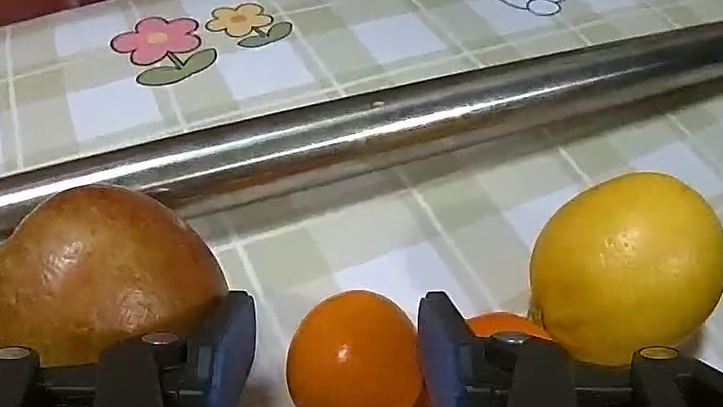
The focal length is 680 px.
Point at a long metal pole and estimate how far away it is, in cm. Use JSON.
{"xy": [236, 163], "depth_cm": 21.5}
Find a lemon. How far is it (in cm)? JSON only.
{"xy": [629, 262], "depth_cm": 16.6}
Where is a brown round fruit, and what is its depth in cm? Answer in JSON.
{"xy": [101, 266], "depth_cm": 14.3}
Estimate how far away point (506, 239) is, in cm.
22.7
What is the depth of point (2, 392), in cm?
8.3
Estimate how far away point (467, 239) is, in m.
0.23
